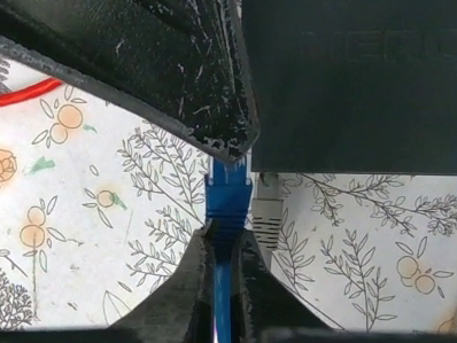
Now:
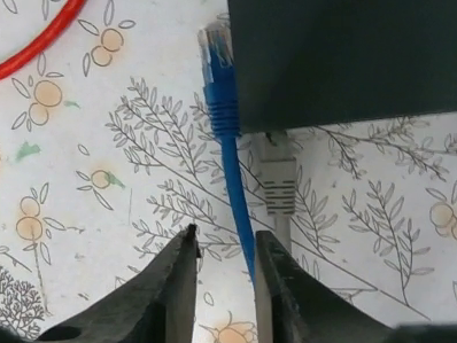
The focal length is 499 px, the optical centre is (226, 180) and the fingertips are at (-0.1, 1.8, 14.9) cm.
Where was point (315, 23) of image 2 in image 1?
[313, 85]
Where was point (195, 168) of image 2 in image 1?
[192, 198]
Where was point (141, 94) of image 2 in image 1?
[154, 128]
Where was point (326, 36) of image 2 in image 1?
[322, 97]
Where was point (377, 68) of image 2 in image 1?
[361, 129]
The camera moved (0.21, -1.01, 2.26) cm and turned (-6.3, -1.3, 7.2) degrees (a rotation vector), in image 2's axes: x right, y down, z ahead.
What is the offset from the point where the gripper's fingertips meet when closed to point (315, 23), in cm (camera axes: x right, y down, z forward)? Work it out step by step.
In image 1: (313, 85)
Lens distortion: small
Corrected for the turn = (313, 85) rotated by (6.3, 1.3, -7.2) degrees = (311, 15)
Disparity in y = 15 - 23 = -8 px, too small to triangulate
Depth by eye ≈ 16.8 cm
Right of the camera = (x - centre x) · depth / focal length = (315 - 226) · 16.8 / 499 = 3.0 cm
Down from the camera = (y - centre y) · depth / focal length = (23 - 180) · 16.8 / 499 = -5.3 cm
From the fingertips = (right, down, depth) - fingertips = (3.0, -5.3, 16.8) - (-0.1, 1.8, 14.9) = (3.1, -7.1, 1.9) cm
Would closing now pinch that exact spot? no
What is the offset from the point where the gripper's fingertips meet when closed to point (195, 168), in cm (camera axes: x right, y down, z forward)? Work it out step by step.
In image 1: (192, 198)
Lens distortion: small
Corrected for the turn = (192, 198) rotated by (6.3, 1.3, -7.2) degrees = (202, 147)
Disparity in y = 147 - 168 = -21 px
Pixels from centre = 147 - 180 = -33 px
Depth = (focal length · move down - pixels from centre · move ahead) / disparity = (499 · (-1.01) - (-33) · 2.26) / (-21) = (-503.99 - (-74.58)) / (-21) = -429.41 / (-21) = 20.4 cm
Right of the camera = (x - centre x) · depth / focal length = (195 - 226) · 20.4 / 499 = -1.3 cm
Down from the camera = (y - centre y) · depth / focal length = (168 - 180) · 20.4 / 499 = -0.5 cm
From the fingertips = (right, down, depth) - fingertips = (-1.3, -0.5, 20.4) - (-0.1, 1.8, 14.9) = (-1.2, -2.3, 5.5) cm
Would closing now pinch that exact spot? no
